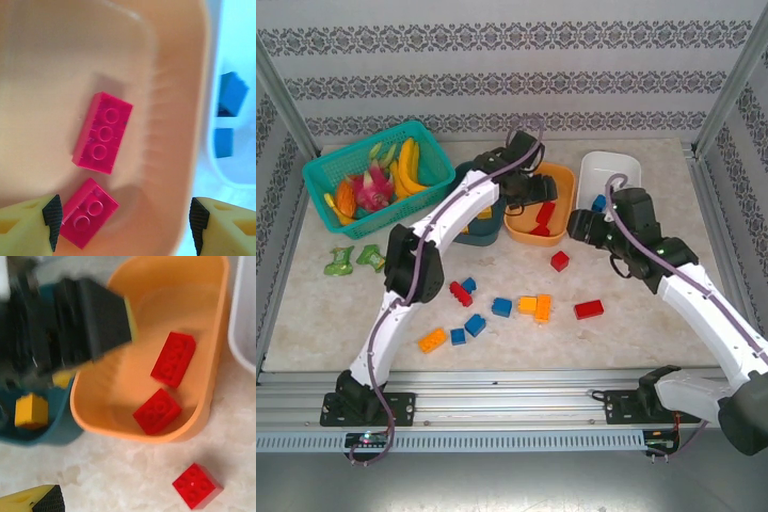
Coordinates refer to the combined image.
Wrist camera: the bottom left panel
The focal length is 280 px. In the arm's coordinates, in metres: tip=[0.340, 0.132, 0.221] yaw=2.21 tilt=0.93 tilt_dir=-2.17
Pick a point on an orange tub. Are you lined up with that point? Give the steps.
Orange tub: at (147, 308)
Where the gripper would land, going straight down: (248, 507)
Error right in the image ≈ -0.107 m
Error up in the image ≈ 0.274 m
Image right, in the arm's axes = (cos(yaw), sin(yaw)) = (cos(2.21), sin(2.21)) = (-0.597, 0.803)
Image up, in the arm's axes = (-sin(yaw), cos(yaw)) = (-0.803, -0.597)
Move = error right × image right + error up × image up = -0.107 × (-0.597, 0.803) + 0.274 × (-0.803, -0.597) = (-0.156, -0.249) m
Target = tip + move = (0.340, 0.132) + (-0.156, -0.249) = (0.184, -0.117) m
Length of the move = √((-0.156)² + (-0.249)²) = 0.294 m
Lined up (within 0.02 m)? 0.294 ≥ 0.02, so no
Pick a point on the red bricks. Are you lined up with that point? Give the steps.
Red bricks: at (173, 359)
Where the gripper would land, going straight down: (248, 507)
Error right in the image ≈ -0.064 m
Error up in the image ≈ 0.169 m
Image right, in the arm's axes = (cos(yaw), sin(yaw)) = (cos(2.21), sin(2.21)) = (-0.597, 0.803)
Image up, in the arm's axes = (-sin(yaw), cos(yaw)) = (-0.803, -0.597)
Move = error right × image right + error up × image up = -0.064 × (-0.597, 0.803) + 0.169 × (-0.803, -0.597) = (-0.097, -0.152) m
Target = tip + move = (0.340, 0.132) + (-0.097, -0.152) = (0.243, -0.020) m
Length of the move = √((-0.097)² + (-0.152)²) = 0.180 m
Lined up (within 0.02 m)? 0.180 ≥ 0.02, so no
